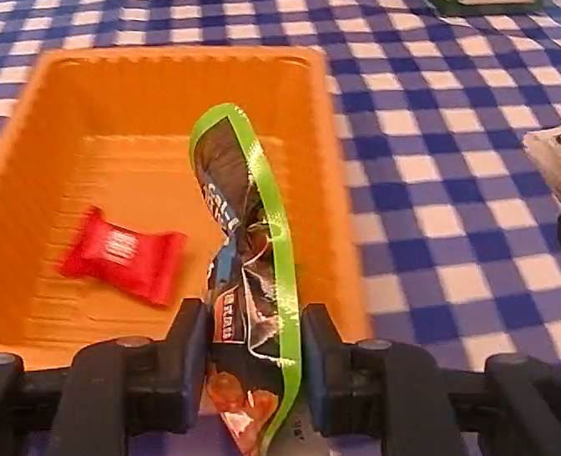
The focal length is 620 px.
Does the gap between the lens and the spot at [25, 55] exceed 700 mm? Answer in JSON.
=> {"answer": false}
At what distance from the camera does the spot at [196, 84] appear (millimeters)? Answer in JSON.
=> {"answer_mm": 448}
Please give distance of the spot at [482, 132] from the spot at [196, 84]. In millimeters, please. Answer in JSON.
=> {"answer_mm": 230}
